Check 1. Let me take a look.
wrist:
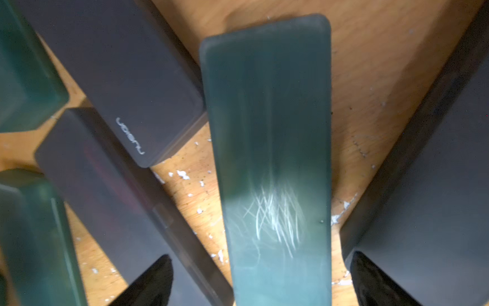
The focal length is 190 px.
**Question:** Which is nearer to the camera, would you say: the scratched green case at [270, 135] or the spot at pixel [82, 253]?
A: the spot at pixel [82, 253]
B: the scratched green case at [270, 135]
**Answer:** B

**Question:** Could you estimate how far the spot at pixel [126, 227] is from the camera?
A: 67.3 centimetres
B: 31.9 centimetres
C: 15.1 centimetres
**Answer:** C

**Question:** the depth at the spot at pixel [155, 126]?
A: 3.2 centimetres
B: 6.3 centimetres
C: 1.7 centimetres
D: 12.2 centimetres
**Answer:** D

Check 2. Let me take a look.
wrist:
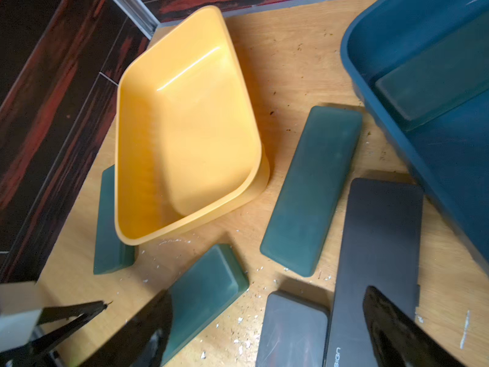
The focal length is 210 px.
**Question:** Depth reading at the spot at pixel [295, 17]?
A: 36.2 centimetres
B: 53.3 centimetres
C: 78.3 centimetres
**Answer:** A

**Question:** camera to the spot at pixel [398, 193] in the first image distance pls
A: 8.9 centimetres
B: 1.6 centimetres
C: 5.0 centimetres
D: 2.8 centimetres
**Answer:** A

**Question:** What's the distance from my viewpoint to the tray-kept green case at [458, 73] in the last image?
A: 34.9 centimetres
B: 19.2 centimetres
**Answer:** B

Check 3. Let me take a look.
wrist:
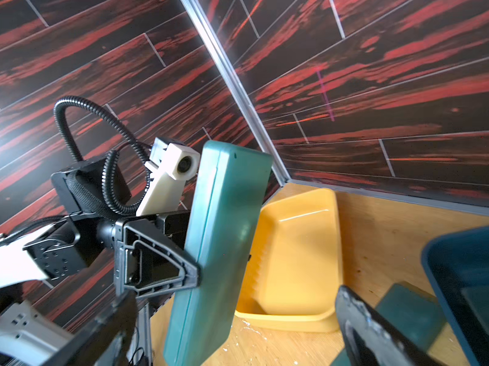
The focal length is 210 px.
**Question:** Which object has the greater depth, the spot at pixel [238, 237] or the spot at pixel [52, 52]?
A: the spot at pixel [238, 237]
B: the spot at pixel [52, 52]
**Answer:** B

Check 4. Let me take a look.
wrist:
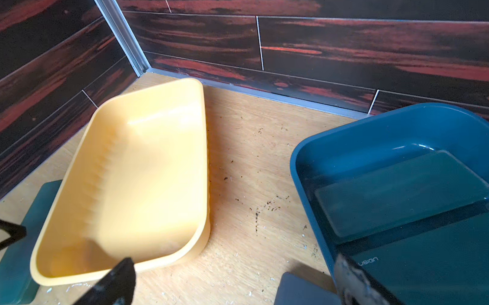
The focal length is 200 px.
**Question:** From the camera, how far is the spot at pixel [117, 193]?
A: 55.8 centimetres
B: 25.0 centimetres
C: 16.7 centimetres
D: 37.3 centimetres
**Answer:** D

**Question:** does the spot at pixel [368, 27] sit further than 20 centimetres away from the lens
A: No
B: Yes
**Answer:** B

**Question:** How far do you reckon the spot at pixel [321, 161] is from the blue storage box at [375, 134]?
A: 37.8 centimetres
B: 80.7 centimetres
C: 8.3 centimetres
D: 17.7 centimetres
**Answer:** C

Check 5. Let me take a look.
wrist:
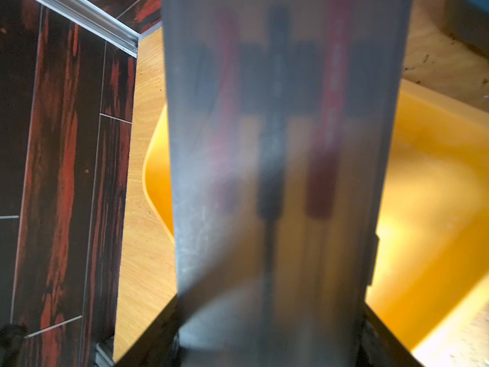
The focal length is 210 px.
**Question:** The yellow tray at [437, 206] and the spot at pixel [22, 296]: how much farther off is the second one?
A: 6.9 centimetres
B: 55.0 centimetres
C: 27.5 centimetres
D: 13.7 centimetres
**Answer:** C

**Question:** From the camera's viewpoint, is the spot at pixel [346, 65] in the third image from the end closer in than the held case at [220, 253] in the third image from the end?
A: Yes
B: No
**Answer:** B

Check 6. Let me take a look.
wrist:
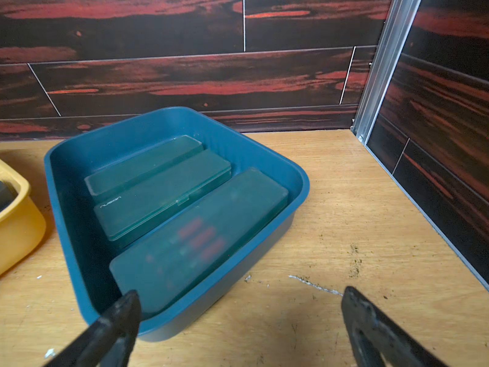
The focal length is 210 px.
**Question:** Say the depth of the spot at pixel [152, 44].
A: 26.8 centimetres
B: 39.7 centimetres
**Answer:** B

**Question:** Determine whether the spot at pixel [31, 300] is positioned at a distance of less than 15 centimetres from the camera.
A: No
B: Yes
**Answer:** A

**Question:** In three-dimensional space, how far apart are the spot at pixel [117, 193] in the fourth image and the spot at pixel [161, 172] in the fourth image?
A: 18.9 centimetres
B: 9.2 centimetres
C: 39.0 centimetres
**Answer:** B

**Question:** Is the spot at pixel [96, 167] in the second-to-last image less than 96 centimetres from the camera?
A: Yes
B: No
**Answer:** A

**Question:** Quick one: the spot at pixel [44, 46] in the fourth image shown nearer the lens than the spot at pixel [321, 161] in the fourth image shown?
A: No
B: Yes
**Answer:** A

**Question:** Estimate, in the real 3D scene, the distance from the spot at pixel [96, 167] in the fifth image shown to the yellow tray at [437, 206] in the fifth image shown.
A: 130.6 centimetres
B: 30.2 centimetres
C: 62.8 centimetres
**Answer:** C

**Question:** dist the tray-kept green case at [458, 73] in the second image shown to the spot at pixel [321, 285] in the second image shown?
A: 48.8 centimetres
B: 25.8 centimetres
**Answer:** B

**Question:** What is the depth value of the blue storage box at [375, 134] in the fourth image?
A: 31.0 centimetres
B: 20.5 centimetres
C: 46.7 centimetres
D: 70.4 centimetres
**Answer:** A

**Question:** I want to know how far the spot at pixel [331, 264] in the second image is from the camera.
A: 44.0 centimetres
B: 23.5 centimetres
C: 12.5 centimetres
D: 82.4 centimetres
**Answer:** B

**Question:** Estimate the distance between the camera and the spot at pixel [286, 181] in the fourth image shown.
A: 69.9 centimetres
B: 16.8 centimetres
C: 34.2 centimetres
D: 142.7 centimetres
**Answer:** C

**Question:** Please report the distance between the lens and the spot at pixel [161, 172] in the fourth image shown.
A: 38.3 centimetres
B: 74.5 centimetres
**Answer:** A

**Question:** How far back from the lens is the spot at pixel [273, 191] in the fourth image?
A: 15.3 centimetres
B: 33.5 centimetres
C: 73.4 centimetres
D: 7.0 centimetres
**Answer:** B

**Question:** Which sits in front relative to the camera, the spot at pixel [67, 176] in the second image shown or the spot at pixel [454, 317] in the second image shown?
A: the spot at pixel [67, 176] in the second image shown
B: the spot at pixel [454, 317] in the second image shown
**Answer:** B

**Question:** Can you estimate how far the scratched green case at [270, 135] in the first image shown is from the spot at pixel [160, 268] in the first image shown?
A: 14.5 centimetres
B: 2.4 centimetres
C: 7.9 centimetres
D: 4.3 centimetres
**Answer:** C

